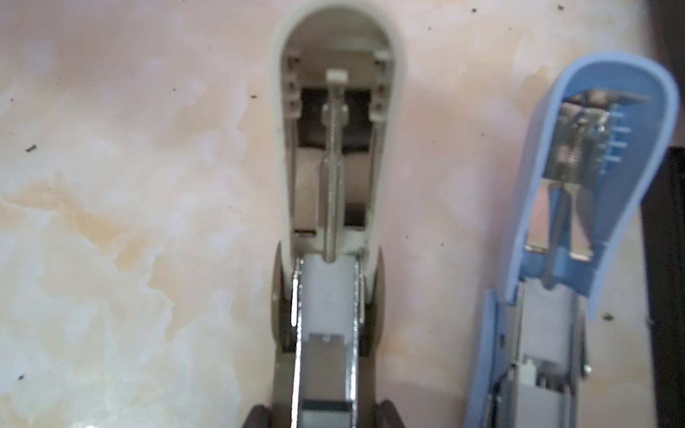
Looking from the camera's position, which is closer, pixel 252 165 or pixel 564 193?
pixel 564 193

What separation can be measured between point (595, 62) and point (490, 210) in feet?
0.153

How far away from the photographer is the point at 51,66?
12.9 centimetres

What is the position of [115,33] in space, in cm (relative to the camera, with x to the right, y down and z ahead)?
(-8.9, -6.6, 13.4)

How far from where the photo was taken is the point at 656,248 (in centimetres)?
11.6

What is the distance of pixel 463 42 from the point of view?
5.51 inches

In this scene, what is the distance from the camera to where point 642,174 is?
0.294ft

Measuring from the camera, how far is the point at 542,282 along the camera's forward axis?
9.7 cm

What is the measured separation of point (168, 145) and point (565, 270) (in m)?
0.126

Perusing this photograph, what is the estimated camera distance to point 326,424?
3.28 inches

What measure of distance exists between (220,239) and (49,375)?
0.198 ft

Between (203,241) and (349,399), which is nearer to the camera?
(349,399)

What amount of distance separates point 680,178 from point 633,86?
0.159 ft

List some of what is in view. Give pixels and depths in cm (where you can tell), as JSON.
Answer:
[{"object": "blue stapler", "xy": [585, 232], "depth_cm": 9.7}, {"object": "white stapler", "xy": [332, 150]}]

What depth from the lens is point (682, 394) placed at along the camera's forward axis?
0.330ft

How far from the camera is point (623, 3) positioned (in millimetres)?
149

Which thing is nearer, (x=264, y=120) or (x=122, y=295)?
(x=122, y=295)

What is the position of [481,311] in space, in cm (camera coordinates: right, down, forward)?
(4.1, 2.8, 10.9)
